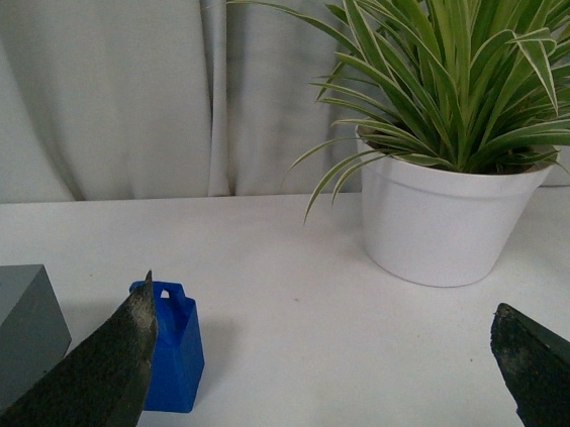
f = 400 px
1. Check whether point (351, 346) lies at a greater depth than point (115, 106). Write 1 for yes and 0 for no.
0
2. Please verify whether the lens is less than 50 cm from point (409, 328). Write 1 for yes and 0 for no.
1
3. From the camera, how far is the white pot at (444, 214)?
34.8 cm
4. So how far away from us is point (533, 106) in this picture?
33.0 cm
